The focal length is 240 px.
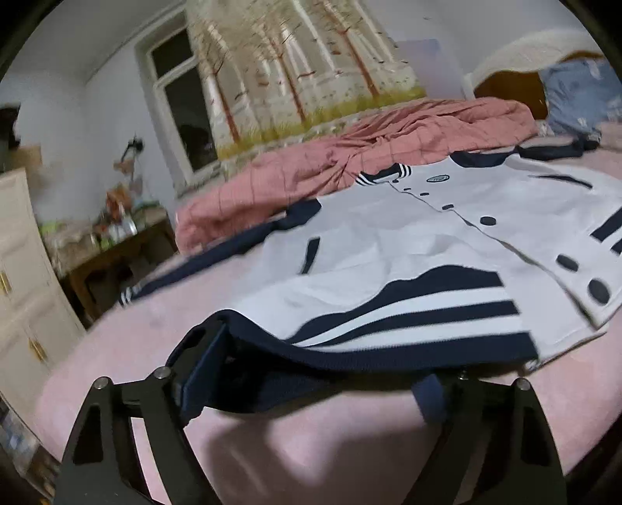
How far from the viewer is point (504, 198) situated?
0.202 meters

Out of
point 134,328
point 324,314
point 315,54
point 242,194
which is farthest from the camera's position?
point 315,54

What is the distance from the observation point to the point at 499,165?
389 mm

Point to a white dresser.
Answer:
[23, 280]

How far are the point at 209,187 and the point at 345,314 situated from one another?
1.553 m

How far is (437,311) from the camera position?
0.100m

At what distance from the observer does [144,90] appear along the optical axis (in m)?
1.148

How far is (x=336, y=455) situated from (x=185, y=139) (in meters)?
1.968

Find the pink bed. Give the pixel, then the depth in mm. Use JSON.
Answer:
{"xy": [271, 446], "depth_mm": 87}

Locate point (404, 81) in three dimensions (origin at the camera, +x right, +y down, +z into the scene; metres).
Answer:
(0.577, -1.082, 1.065)

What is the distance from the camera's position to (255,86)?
1143 mm

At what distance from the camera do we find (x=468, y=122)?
0.752 m

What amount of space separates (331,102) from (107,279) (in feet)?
5.951

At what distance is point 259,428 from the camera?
99 millimetres

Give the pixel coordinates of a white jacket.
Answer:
[388,241]

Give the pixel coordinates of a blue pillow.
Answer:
(579,97)

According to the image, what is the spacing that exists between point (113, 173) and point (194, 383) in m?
2.122

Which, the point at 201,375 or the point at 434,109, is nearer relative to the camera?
the point at 201,375

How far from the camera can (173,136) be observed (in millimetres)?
1428

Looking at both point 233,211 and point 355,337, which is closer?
point 355,337

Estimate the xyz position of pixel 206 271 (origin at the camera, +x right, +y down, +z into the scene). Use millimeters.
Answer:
(-210, 24, 455)

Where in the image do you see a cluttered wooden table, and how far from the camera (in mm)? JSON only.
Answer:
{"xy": [116, 248], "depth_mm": 965}

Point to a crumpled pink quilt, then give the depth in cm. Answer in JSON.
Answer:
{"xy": [369, 152], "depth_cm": 78.1}
